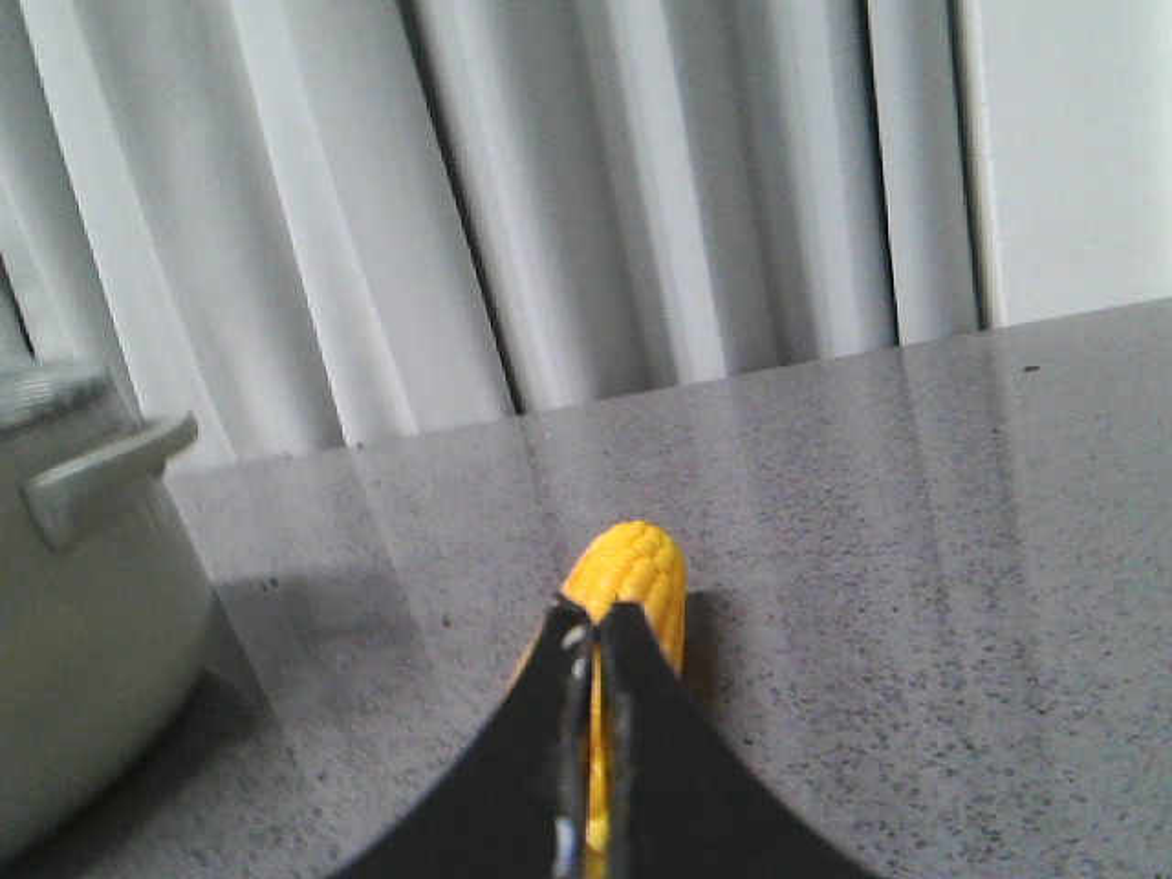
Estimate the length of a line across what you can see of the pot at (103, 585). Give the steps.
True size ≈ 15.6 cm
Edge pixels: (105, 374), (105, 782)
Size in the image = 782 − 374 = 408 px
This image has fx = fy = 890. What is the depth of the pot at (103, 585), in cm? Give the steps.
Distance = focal length × true size ÷ size in the image = 890 × 15.6 ÷ 408 = 34.0 cm
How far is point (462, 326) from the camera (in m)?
0.716
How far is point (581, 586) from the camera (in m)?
0.305
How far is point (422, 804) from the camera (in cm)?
7.3
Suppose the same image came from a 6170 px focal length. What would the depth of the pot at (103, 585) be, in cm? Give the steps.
Distance = focal length × true size ÷ size in the image = 6170 × 15.6 ÷ 408 = 235.9 cm
